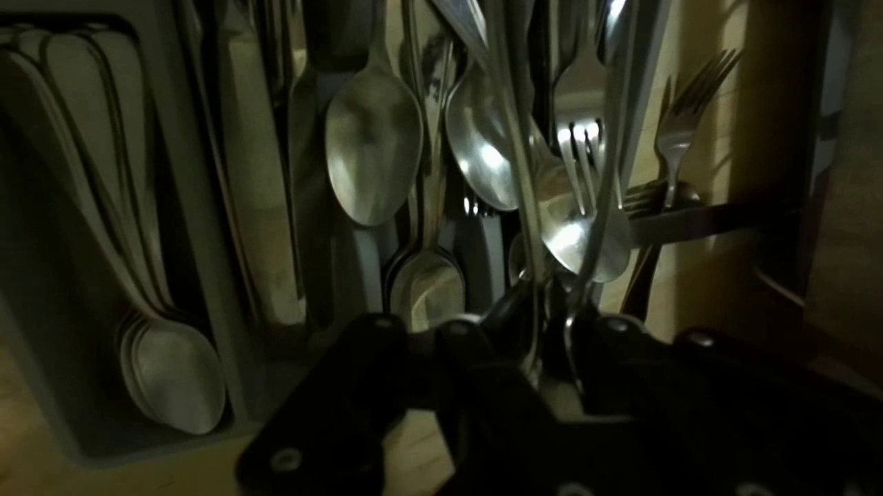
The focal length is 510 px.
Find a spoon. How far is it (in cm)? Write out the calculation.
Position in the image: (372, 121)
Edges: (327, 113), (420, 113)
Size in pixels = 420 - 327 = 93 px
Physical size ≈ 3.7 cm
Distance from the camera = focal length · physical size / size in pixels = 510 · 3.7 / 93 = 20.3 cm
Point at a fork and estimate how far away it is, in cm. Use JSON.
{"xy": [681, 119], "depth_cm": 28.3}
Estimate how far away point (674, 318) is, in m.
0.386
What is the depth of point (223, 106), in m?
0.188
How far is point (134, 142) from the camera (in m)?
0.187
